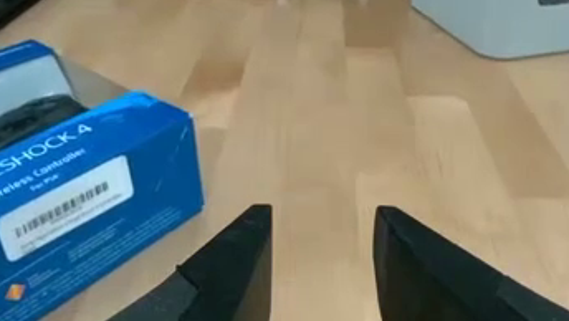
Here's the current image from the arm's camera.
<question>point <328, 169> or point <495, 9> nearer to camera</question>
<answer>point <328, 169></answer>
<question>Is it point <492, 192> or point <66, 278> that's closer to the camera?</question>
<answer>point <66, 278></answer>
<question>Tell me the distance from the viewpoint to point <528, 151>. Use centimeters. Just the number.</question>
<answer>37.9</answer>
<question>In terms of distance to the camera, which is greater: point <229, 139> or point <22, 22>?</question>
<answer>point <22, 22></answer>
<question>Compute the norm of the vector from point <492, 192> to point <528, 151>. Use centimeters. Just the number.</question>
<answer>6.2</answer>
